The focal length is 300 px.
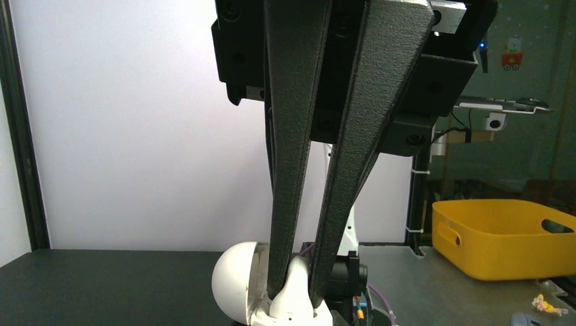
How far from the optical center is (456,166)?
8.398 feet

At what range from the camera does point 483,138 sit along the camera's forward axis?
0.787 meters

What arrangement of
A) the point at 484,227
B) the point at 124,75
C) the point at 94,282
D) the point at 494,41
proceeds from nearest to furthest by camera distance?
1. the point at 94,282
2. the point at 124,75
3. the point at 484,227
4. the point at 494,41

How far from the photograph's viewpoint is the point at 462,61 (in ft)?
0.354

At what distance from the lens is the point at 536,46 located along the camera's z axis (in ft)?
7.510

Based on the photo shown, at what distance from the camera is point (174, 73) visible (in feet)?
2.352

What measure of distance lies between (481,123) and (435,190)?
202.5cm

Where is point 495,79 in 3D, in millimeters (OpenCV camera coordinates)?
(1655, -697, 2360)

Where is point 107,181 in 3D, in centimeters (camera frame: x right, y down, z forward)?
(-47.8, 4.2, 76.7)

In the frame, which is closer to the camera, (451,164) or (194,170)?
(194,170)

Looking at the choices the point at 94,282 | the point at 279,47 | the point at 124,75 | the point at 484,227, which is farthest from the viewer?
the point at 484,227

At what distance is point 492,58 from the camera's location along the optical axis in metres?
2.325

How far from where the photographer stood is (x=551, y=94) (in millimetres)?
2365

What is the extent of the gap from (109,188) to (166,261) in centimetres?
25.1

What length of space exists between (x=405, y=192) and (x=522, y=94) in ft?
7.671

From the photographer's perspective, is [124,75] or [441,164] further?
[441,164]

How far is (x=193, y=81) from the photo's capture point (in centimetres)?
72.0

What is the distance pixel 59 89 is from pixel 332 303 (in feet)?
2.640

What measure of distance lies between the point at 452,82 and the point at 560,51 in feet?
10.200

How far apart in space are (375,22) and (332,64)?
16mm

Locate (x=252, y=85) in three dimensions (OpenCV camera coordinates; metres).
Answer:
(-0.017, -0.036, 0.133)

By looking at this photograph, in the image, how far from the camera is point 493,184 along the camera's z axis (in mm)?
2583

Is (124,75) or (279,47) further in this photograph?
(124,75)
